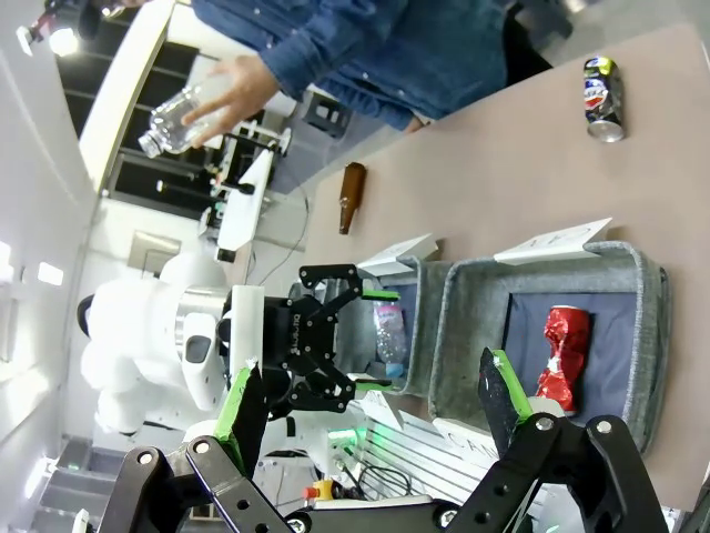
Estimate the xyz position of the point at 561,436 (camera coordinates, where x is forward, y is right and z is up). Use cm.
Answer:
(9.5, 5.7, -4.4)

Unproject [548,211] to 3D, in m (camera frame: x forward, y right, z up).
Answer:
(0.530, 0.277, 0.091)

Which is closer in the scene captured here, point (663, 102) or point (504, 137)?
point (663, 102)

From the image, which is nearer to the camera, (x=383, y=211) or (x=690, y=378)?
(x=690, y=378)

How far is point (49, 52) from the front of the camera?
6.635 ft

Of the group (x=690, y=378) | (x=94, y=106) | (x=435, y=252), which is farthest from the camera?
(x=94, y=106)

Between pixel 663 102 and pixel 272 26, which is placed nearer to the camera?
pixel 663 102

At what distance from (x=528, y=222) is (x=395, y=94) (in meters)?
0.463

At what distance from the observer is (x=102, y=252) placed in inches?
207.27

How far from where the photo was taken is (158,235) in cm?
573.2

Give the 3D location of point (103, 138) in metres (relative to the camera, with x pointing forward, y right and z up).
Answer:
(4.947, -3.733, 2.027)

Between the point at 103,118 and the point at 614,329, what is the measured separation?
6.550m

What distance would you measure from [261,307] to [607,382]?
38.6cm

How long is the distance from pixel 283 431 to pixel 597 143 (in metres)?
0.940

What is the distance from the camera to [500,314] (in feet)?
1.823

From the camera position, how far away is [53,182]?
10.198 feet

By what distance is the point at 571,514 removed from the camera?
1.606 feet

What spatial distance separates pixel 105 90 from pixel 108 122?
0.556 m

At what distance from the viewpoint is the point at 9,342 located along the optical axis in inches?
99.30

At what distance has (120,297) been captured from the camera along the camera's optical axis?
0.402 meters

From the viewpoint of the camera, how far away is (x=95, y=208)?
525.5 cm

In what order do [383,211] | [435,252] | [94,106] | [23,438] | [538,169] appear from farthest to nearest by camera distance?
[94,106], [23,438], [383,211], [435,252], [538,169]

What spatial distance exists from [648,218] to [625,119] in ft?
0.474
